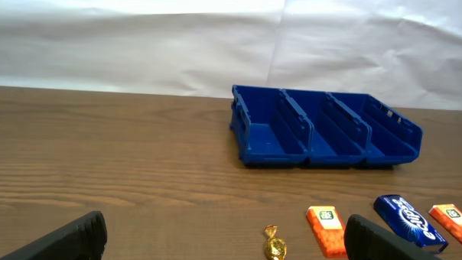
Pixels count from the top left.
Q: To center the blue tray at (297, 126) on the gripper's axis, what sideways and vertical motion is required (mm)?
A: 105 mm right; 88 mm down
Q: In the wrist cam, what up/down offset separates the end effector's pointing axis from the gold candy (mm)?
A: 154 mm down
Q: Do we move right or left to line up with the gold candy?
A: right
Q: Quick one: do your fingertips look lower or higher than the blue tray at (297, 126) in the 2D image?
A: lower
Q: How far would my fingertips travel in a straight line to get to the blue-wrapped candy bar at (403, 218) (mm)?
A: 317 mm
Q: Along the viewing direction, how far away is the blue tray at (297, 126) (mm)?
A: 399 mm
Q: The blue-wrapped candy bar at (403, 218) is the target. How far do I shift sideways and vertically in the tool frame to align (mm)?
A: 218 mm right; 153 mm down
